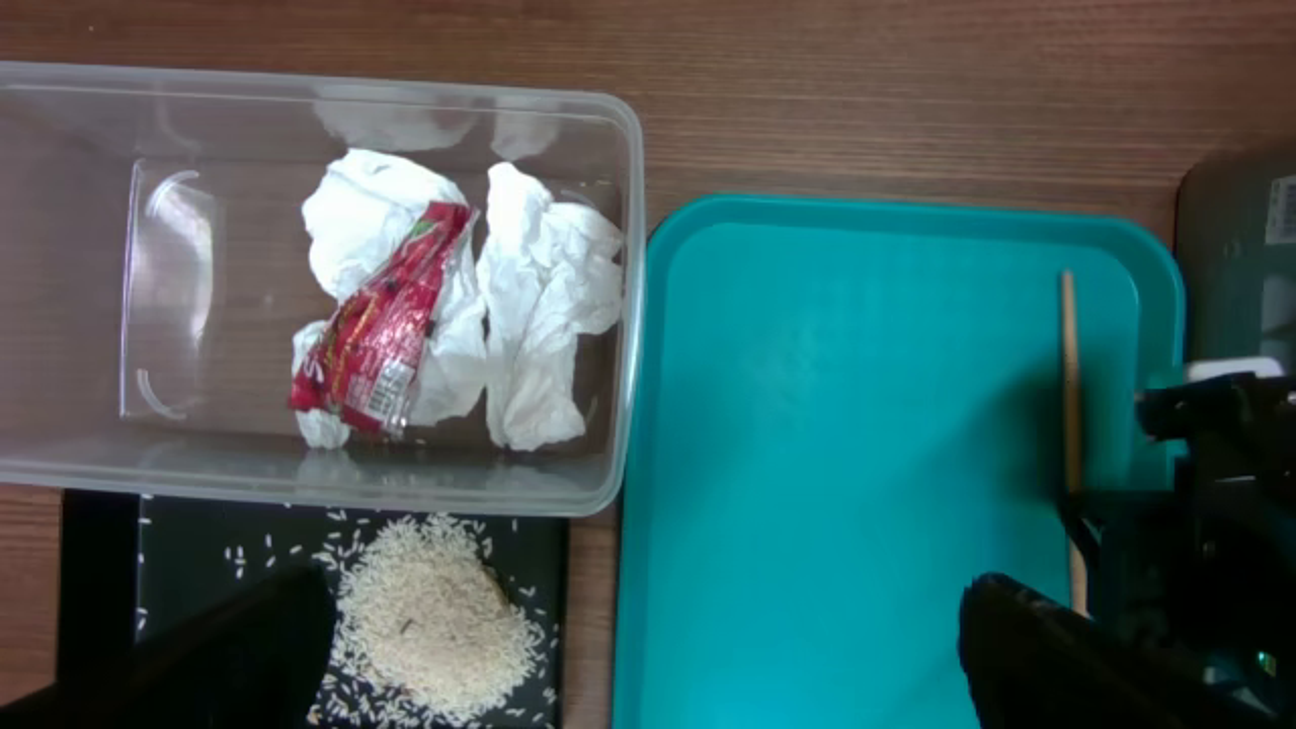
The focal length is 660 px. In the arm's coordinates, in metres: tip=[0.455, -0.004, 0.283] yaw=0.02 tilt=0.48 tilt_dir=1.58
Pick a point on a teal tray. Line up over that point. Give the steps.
Teal tray: pixel (843, 472)
Where the gripper would land: (644, 435)
Error right in the picture ≈ 0.115 m
Error up in the picture ≈ -0.020 m
Picture right, in the arm's axes = (cos(yaw), sin(yaw)) = (cos(0.02), sin(0.02)) = (1.000, 0.020)
Picture up, in the arm's axes = (-sin(yaw), cos(yaw)) = (-0.020, 1.000)
Move = error right * picture right + error up * picture up = 0.115 * (1.000, 0.020) + (-0.020) * (-0.020, 1.000) = (0.115, -0.018) m
New position = tip + move = (0.455, -0.004) + (0.115, -0.018) = (0.570, -0.022) m
Distance to move = sqrt(0.115^2 + (-0.018)^2) = 0.116 m
Lined up already (within 0.02 m)? 0.116 >= 0.02, so no
